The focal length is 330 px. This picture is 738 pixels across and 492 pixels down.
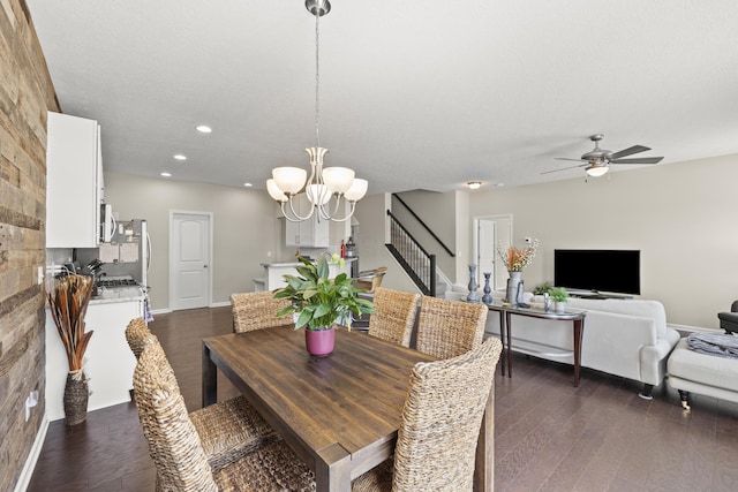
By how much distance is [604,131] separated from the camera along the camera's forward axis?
11.5ft

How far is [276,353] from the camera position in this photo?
1776 millimetres

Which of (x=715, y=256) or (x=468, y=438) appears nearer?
(x=468, y=438)

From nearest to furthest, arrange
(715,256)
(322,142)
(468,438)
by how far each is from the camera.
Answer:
1. (468,438)
2. (322,142)
3. (715,256)

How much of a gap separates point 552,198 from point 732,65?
419cm

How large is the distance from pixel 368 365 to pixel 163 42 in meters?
2.23

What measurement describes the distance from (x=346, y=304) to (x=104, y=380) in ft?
8.03

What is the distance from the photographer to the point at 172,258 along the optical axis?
6.28 meters

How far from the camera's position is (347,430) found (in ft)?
3.54

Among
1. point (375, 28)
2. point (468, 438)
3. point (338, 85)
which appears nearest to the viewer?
point (468, 438)

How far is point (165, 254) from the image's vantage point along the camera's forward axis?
6191 mm

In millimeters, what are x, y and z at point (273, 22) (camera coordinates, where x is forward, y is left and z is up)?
(1849, 529, 1243)

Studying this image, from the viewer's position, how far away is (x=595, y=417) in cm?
256

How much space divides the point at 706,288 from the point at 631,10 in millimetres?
4919

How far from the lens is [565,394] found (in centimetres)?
294

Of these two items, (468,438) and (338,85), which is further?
(338,85)

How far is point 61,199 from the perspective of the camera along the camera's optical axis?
245 centimetres

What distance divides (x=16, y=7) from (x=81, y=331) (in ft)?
6.58

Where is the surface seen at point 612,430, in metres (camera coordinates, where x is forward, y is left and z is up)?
(2.39, -1.75, -1.32)

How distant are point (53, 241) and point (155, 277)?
413 cm

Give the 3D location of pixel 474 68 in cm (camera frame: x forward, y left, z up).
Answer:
(231, -73, 123)

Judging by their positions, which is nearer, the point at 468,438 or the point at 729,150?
the point at 468,438

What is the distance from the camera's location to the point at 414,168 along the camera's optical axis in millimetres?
5141
